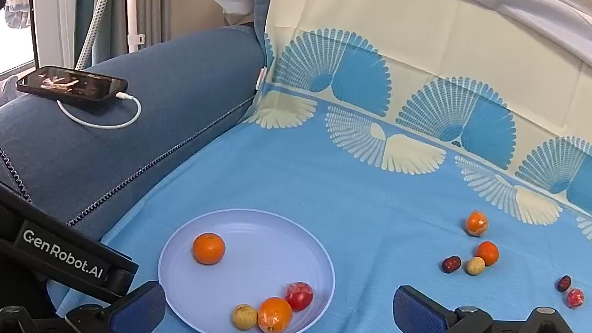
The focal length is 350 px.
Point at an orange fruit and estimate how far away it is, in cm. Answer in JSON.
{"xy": [208, 248], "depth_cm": 39.7}
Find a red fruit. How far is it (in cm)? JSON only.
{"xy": [576, 297], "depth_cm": 38.7}
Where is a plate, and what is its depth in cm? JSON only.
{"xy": [271, 252], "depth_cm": 43.1}
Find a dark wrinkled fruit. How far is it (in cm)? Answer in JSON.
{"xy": [451, 265], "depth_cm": 44.0}
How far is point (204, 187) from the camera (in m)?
0.524
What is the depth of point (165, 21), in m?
1.025
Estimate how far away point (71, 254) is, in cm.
11.1
